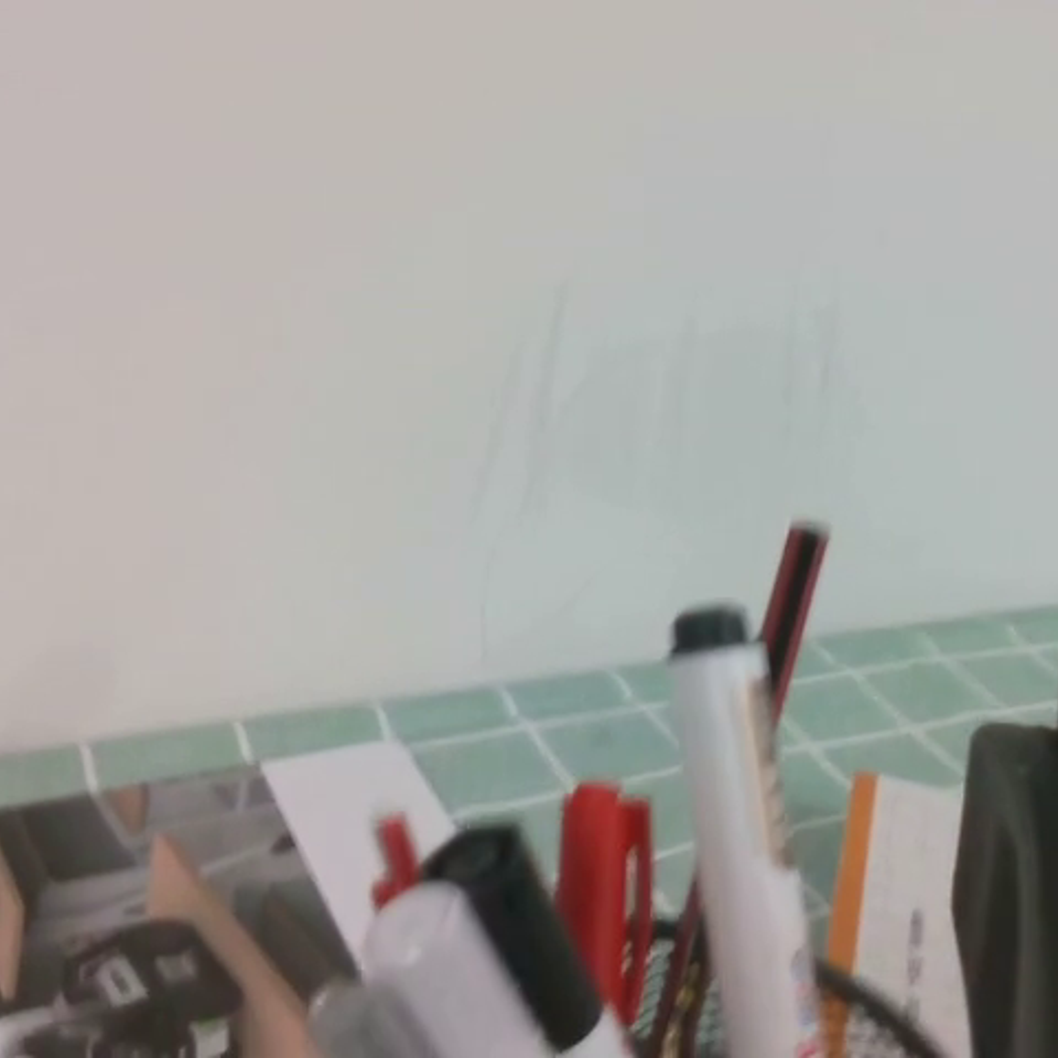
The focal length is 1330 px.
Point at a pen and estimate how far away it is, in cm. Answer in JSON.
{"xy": [759, 937], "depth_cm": 20.5}
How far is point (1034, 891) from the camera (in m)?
0.083
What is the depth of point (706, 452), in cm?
49.7
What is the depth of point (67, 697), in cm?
42.1
